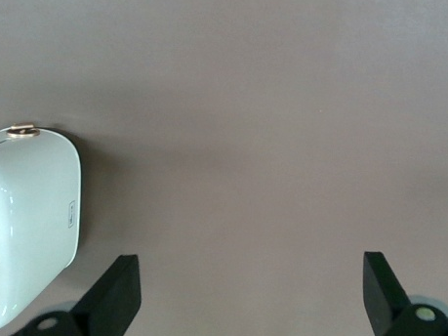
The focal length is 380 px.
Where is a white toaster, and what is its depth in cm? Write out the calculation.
Location: (21, 176)
Endpoints: (21, 125), (21, 311)
Apparent size = 311 - 125 = 186 px
True size: about 24.3 cm
Distance = focal length * true size / apparent size = 380 * 24.3 / 186 = 49.6 cm
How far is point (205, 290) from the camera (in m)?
0.63
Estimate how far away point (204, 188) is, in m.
0.59
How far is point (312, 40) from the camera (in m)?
0.55
